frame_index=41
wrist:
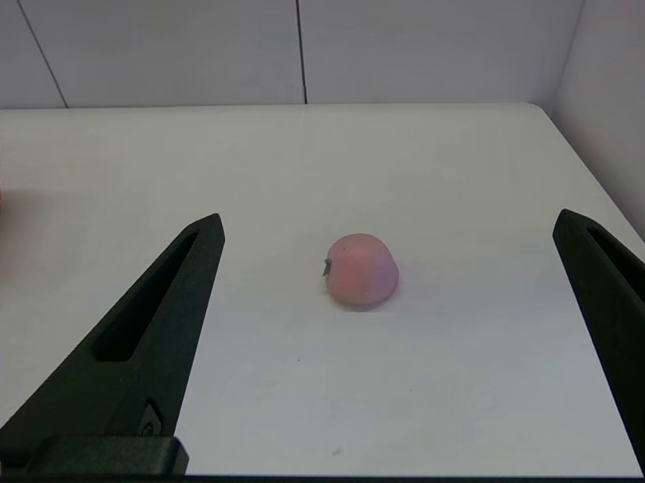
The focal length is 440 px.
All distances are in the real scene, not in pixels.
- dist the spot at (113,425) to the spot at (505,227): 43.1 centimetres.
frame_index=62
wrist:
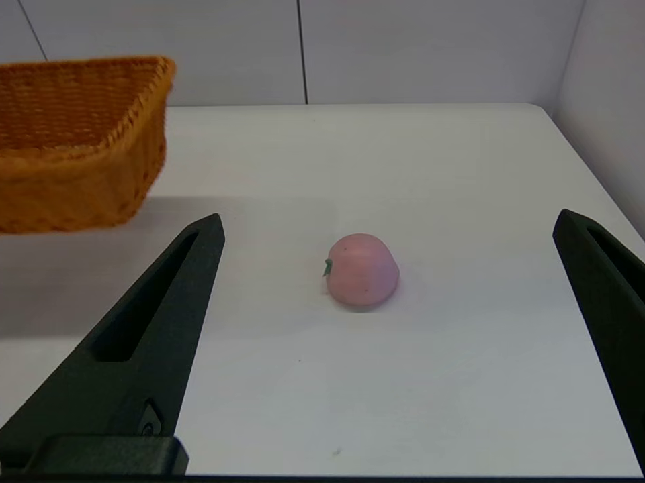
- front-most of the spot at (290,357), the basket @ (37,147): The spot at (290,357).
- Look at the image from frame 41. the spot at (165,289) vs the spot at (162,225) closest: The spot at (165,289).
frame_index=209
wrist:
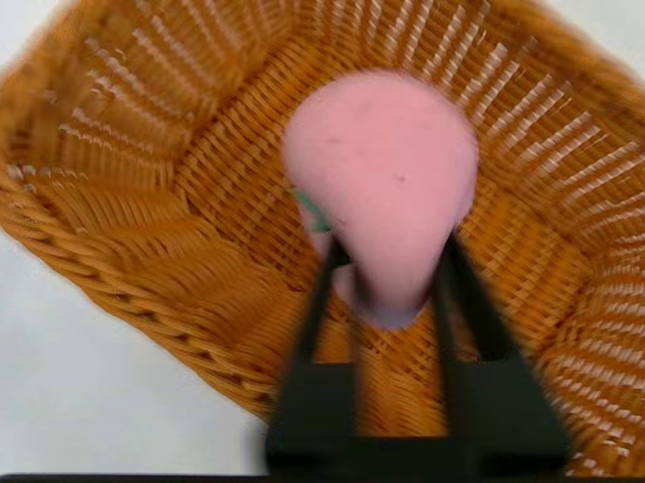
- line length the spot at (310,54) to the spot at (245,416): 22.4 centimetres.
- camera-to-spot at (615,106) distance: 20.1 centimetres.
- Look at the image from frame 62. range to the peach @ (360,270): 33.8 centimetres.
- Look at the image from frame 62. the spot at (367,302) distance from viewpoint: 35.5 centimetres.
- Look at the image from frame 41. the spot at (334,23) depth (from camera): 62.7 centimetres.
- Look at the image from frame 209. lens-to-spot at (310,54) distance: 27.7 centimetres.
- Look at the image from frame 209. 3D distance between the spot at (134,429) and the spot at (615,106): 30.2 centimetres.
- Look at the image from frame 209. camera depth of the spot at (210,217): 25.3 centimetres.
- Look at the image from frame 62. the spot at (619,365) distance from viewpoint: 8.8 centimetres.
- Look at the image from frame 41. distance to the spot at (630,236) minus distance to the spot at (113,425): 34.9 centimetres.
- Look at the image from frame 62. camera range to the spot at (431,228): 44.4 centimetres.
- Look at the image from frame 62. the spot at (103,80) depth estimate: 42.0 centimetres.
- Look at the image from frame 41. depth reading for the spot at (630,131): 47.6 centimetres.
